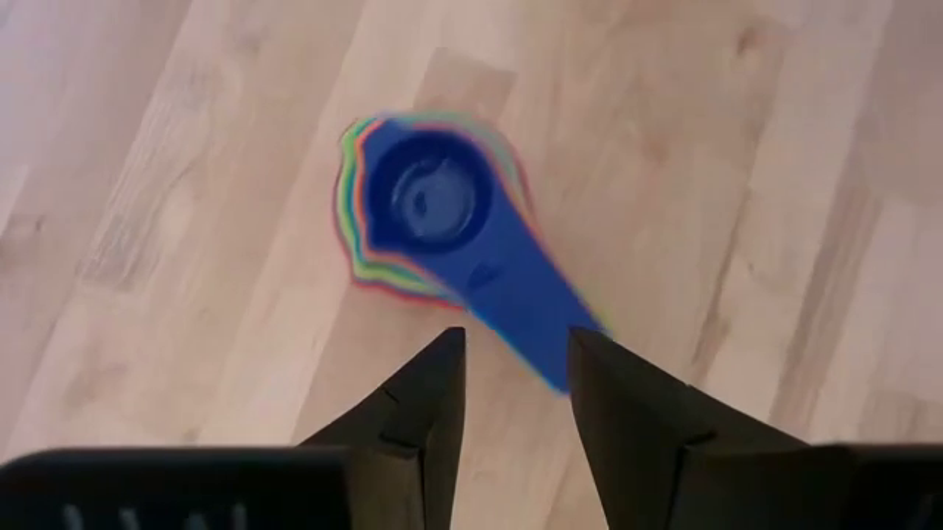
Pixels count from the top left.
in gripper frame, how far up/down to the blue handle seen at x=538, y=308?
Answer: It's 2.2 centimeters down in the gripper's frame.
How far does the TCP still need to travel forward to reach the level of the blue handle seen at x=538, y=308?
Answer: About 7.3 centimeters along the axis.
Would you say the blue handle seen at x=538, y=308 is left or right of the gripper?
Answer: The blue handle seen at x=538, y=308? right.
